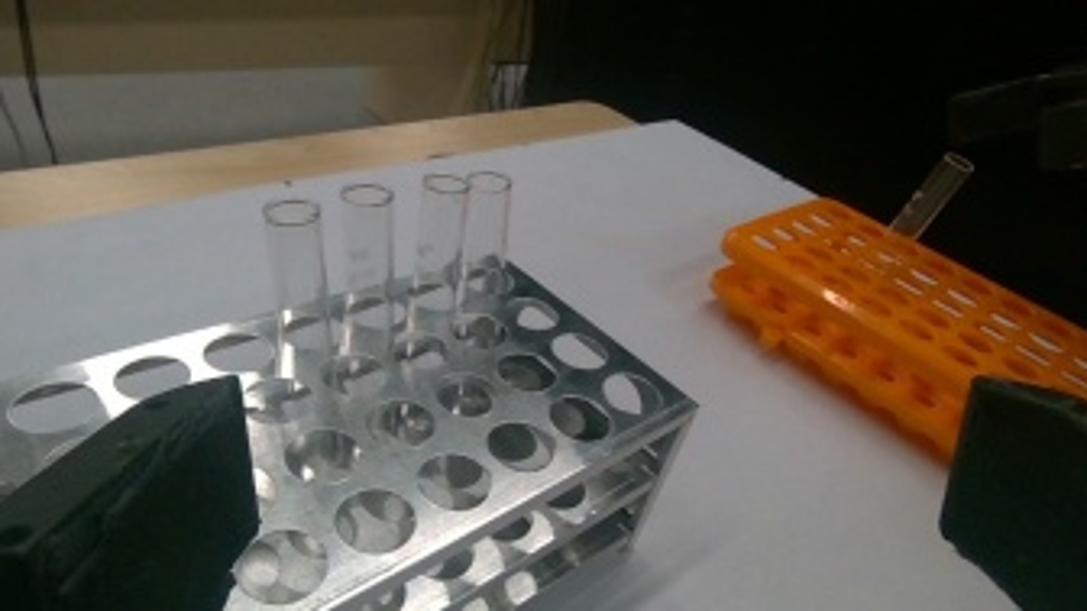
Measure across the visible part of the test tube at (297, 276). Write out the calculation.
Real size ~ 4.2 cm
Endpoints: (291, 203), (303, 348)
Size in the image = sqrt((303 - 291)**2 + (348 - 203)**2) = 145 px
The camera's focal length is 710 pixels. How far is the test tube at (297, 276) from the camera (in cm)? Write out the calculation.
Depth = focal length * real size / size in the image = 710 * 4.2 / 145 = 20.6 cm
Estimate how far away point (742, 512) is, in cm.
29.5
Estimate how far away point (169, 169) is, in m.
0.459
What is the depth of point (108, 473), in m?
0.064
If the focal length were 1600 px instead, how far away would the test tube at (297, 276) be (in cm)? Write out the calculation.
Depth = focal length * real size / size in the image = 1600 * 4.2 / 145 = 46.3 cm
